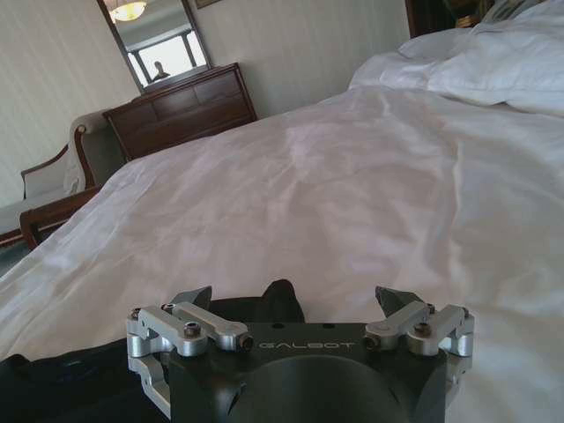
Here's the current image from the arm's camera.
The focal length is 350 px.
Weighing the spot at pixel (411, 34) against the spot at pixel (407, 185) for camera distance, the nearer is the spot at pixel (407, 185).
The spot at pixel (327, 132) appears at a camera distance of 77.1 cm.
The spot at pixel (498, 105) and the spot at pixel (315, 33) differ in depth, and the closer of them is the spot at pixel (498, 105).
